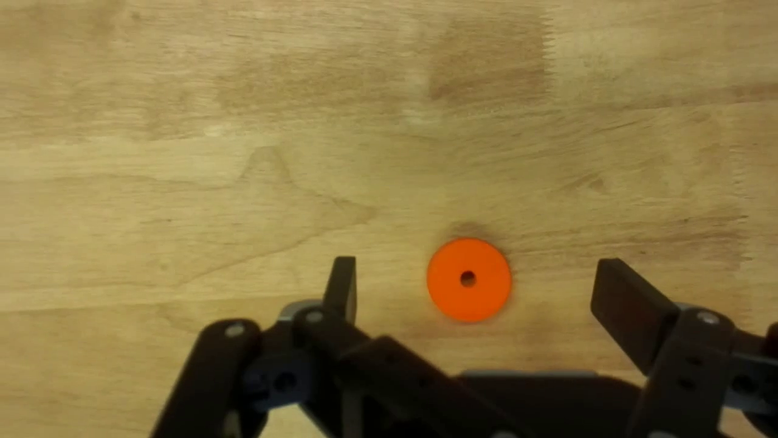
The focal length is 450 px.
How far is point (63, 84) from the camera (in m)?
0.221
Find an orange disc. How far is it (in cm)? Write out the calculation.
Location: (468, 297)
Edge pixels: (426, 282), (512, 277)
Size in the image = sqrt((512 - 426)**2 + (282 - 277)**2) = 86 px
True size ~ 3.9 cm
Distance = focal length * true size / size in the image = 450 * 3.9 / 86 = 20.4 cm
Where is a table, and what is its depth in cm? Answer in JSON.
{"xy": [364, 151], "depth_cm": 21.3}
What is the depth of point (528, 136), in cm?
21.0
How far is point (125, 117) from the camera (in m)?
0.219
